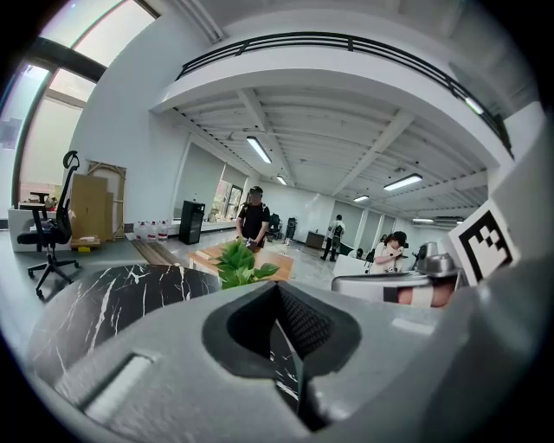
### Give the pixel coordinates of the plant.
<240, 262>

